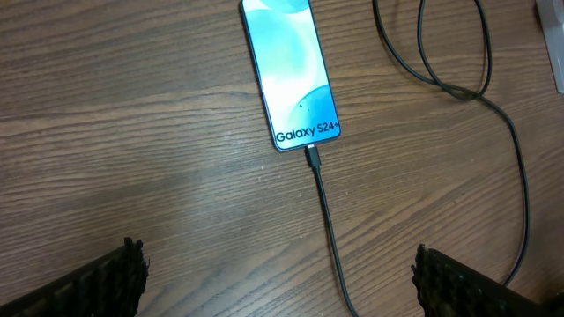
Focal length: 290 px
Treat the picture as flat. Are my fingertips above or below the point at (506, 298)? Above.
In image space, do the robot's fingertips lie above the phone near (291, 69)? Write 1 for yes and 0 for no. 0.
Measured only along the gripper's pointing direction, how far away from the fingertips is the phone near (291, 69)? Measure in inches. 9.1 in.
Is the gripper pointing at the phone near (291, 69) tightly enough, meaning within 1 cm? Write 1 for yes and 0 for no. 0
